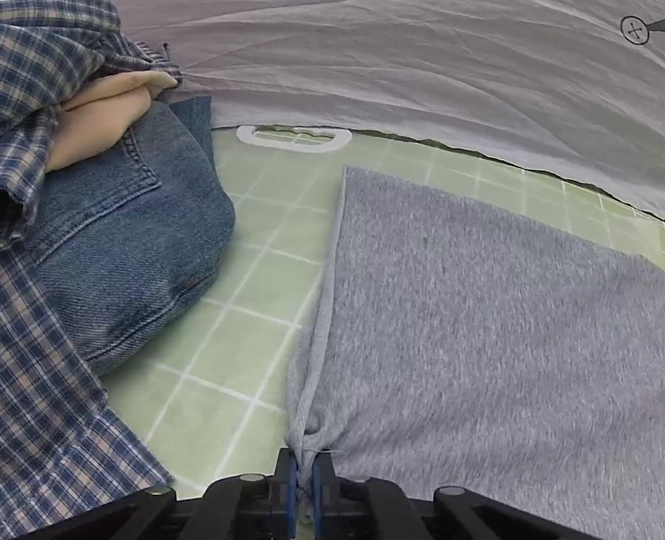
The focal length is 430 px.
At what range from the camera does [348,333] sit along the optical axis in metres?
0.209

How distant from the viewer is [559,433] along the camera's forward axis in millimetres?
170

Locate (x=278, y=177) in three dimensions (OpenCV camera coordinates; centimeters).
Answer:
(-3.9, -7.0, 31.9)

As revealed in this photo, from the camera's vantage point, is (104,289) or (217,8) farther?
(217,8)

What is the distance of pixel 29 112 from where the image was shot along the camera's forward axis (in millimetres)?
139

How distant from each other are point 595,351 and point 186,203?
24.6 centimetres

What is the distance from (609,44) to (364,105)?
23.1 centimetres

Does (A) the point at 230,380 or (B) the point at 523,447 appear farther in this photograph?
(A) the point at 230,380

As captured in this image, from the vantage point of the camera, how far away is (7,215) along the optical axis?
0.428 feet

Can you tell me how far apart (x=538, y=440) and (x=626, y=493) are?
0.186 ft

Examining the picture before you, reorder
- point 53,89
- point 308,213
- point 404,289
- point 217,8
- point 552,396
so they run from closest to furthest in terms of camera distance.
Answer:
point 53,89
point 552,396
point 404,289
point 308,213
point 217,8

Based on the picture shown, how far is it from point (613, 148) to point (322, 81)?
0.272 meters

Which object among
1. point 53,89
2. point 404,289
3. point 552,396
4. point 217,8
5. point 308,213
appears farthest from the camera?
point 217,8

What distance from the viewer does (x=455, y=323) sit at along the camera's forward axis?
21.6cm

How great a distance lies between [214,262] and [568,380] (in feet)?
0.649

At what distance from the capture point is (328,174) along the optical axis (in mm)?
323

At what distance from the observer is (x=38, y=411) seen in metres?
0.141

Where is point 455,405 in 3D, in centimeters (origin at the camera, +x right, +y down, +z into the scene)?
(5.6, 5.8, 18.1)

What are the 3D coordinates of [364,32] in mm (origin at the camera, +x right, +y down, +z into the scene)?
(30, -207, 334)

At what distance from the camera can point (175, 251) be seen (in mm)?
215

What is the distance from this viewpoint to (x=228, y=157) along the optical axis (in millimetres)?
342

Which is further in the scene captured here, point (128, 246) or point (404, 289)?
point (404, 289)

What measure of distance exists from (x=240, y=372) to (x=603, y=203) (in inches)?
13.18
